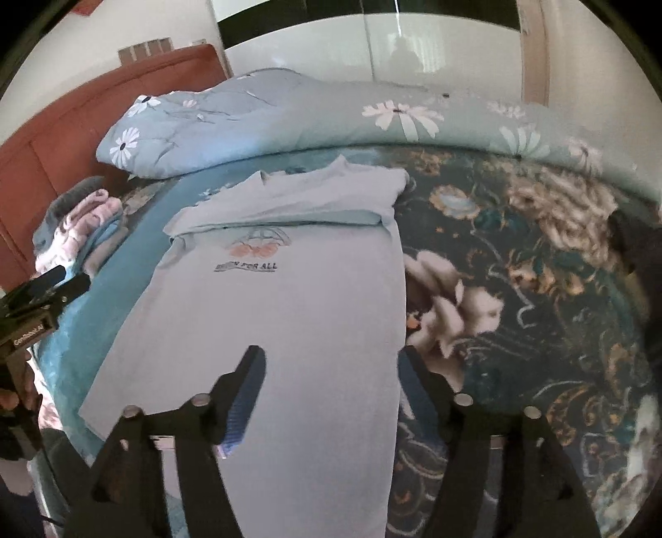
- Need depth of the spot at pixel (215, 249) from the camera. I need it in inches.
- ~13 inches
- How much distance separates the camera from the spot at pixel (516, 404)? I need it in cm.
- ~14 centimetres
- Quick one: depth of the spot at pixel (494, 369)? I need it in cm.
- ~16 centimetres
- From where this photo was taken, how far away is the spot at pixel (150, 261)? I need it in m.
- ~0.36 metres
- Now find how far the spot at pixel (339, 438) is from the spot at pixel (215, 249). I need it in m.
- ~0.28 metres
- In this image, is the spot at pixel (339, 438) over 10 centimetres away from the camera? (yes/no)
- yes
